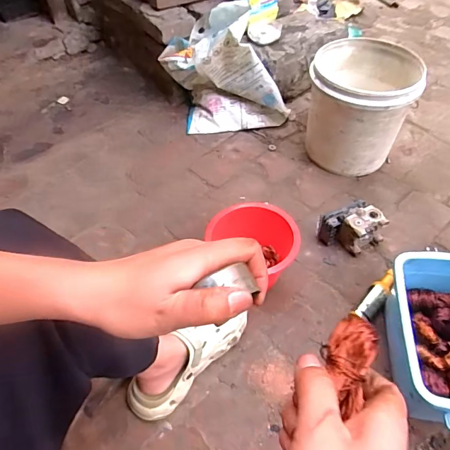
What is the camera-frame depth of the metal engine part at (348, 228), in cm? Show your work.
Opposite edges: (317, 222), (389, 222)
Actual span parallel to the image plane ≈ 15.6 cm
Apparent span = 389 - 317 = 72 px
Focal length ≈ 400 px
Depth = focal length × actual span / apparent span = 400 × 15.6 / 72 = 86.7 cm
